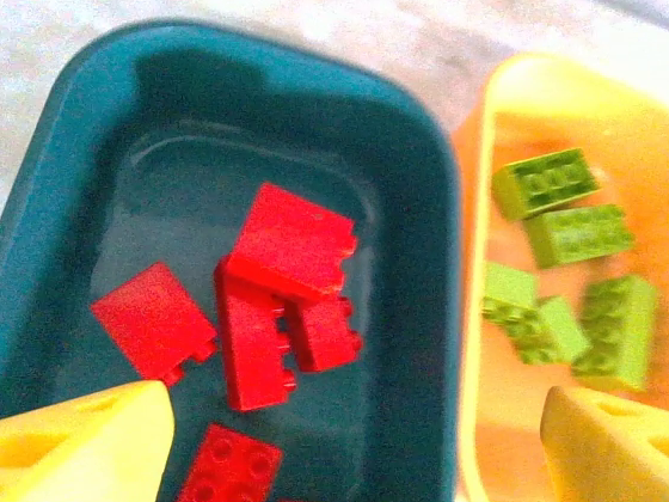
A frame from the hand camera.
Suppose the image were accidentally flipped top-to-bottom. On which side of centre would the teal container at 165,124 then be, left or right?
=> left
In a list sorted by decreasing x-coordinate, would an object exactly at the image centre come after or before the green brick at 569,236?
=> after
